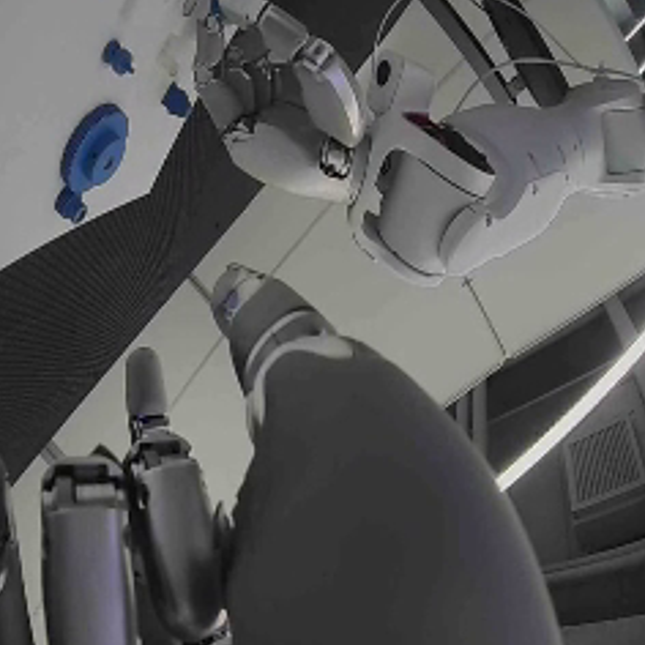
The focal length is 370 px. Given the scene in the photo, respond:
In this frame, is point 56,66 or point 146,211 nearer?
point 56,66

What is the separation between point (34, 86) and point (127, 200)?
241 millimetres

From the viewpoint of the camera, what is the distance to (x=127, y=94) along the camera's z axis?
0.832ft

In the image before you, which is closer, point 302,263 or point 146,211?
point 146,211

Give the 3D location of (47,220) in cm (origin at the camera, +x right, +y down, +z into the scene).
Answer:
(-22.0, -8.2, 25.1)

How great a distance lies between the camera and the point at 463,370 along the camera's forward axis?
62.91 inches

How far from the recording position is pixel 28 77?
15.0 cm

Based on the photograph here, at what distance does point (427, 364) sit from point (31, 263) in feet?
5.048

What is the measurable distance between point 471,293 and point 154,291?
125.2cm

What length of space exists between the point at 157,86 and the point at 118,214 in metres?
0.166

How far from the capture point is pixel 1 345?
0.288m

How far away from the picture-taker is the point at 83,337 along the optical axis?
550 mm

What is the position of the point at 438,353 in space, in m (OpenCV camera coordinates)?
(0.508, 0.095, 1.604)

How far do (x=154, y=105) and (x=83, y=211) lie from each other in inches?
4.14

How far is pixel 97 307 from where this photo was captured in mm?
535

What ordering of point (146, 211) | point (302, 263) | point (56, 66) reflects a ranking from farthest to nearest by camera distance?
point (302, 263), point (146, 211), point (56, 66)

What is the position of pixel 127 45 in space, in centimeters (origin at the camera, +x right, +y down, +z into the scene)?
(-12.2, -16.3, 21.3)

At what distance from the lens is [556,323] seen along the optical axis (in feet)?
4.884

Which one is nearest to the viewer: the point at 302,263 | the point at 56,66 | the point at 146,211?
the point at 56,66

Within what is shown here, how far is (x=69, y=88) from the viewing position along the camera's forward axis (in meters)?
0.188

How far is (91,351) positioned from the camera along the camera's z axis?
0.654 meters

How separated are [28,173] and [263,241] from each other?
1472mm
